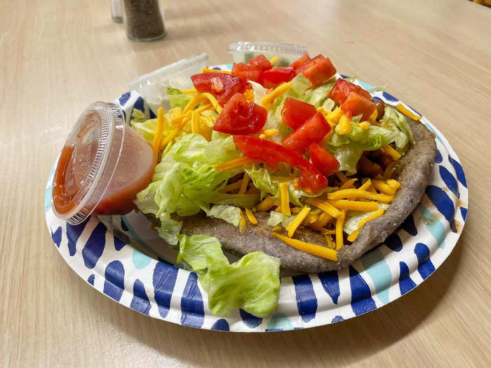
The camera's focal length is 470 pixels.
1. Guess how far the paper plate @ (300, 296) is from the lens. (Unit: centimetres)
The paper plate @ (300, 296) sits about 24.4 cm away.
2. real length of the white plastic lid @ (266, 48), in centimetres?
6.5 cm end to end.
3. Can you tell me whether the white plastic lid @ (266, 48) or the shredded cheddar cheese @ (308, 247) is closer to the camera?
The shredded cheddar cheese, by the look of it.
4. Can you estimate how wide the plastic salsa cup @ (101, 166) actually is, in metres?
It measures about 0.074 m.
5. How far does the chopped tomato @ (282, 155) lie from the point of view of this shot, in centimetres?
That's 27.9 cm.
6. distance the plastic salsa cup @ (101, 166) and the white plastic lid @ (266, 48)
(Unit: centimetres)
18.8 cm or so.
